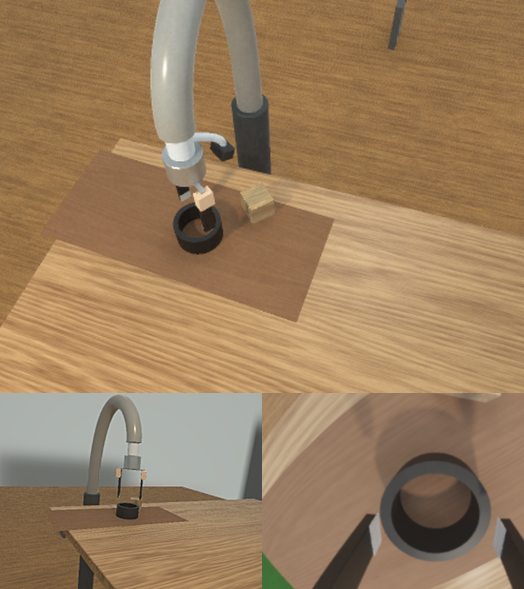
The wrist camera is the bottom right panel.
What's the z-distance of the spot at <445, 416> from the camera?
0.18 m

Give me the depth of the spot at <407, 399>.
0.18 m

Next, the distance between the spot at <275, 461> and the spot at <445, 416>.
0.22 m

